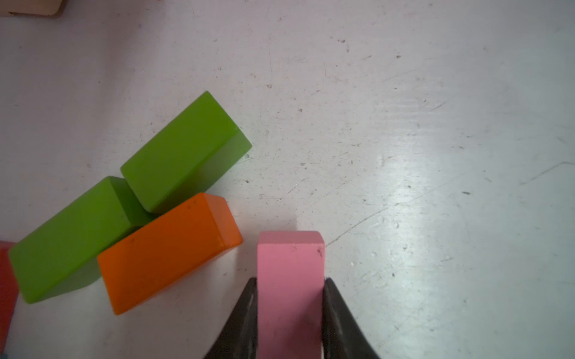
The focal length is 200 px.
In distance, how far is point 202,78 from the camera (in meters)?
0.142

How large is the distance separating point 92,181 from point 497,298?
0.251 metres

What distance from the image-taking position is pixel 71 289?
11.0cm

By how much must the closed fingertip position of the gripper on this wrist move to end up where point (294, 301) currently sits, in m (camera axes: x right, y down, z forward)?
(0.002, -0.001, -0.011)

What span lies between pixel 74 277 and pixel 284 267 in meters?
0.111

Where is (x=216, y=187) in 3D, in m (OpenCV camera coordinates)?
(-0.046, 0.007, 0.127)

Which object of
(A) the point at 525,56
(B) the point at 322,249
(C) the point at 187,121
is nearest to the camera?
(B) the point at 322,249

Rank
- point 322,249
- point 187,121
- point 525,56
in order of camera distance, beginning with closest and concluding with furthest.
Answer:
point 322,249
point 187,121
point 525,56

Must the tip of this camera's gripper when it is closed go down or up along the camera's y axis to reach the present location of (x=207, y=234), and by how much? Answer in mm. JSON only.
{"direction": "up", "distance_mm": 24}

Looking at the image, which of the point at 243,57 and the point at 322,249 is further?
the point at 243,57

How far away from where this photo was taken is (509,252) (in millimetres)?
109

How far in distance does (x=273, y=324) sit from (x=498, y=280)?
0.121m

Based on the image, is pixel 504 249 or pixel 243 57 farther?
pixel 243 57

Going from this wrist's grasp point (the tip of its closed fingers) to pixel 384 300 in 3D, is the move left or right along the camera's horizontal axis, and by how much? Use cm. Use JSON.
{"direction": "right", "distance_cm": 5.2}

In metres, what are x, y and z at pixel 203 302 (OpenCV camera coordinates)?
(-0.050, 0.069, 0.117)

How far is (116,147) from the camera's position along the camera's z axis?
0.138 metres

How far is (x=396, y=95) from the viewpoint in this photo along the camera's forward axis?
0.422 ft

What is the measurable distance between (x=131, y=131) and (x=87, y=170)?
3.8 cm

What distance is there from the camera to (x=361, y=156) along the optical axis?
12.4cm

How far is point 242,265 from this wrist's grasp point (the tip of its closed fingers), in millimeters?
36

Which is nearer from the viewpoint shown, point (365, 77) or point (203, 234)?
point (203, 234)

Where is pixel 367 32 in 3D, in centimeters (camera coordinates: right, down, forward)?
(5.4, -9.3, 13.8)

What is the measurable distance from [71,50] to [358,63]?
0.714 feet

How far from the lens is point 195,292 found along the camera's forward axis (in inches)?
4.65

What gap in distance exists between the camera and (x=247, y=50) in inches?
5.62

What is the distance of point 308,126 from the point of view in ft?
0.426

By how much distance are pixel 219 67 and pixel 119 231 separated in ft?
0.367
